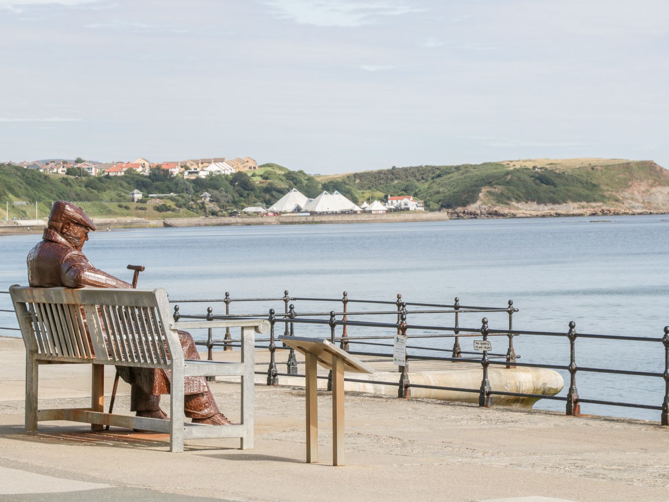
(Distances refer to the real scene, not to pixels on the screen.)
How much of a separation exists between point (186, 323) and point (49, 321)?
7.91 ft

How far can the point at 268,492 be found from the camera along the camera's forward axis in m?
12.6

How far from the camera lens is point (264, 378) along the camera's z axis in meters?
29.5

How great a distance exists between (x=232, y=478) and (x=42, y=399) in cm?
993

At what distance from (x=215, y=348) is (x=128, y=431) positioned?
33961mm

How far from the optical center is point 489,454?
16.3 meters

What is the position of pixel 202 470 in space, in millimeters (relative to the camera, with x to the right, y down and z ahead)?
(-995, 1651, 13983)

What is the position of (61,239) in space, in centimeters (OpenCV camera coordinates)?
(-242, -10, 1650)

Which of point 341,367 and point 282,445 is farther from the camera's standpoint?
point 282,445

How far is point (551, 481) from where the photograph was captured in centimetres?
1375

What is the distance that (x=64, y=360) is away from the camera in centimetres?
1687

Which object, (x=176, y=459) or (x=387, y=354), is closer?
(x=176, y=459)

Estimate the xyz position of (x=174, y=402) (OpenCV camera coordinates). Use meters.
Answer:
(-1.29, 1.22, 15.03)

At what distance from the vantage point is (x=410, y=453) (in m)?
16.3

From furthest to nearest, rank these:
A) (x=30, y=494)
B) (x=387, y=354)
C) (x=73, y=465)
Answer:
(x=387, y=354) > (x=73, y=465) > (x=30, y=494)

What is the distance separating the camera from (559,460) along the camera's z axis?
15787 millimetres

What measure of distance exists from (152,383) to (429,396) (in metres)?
15.3

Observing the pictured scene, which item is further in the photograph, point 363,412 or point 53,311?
point 363,412

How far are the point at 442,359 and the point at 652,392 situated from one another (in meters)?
23.5

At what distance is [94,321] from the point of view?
1616cm

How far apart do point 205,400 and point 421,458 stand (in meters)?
2.00

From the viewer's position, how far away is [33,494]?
477 inches

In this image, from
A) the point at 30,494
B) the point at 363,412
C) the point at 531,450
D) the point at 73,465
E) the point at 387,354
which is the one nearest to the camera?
the point at 30,494
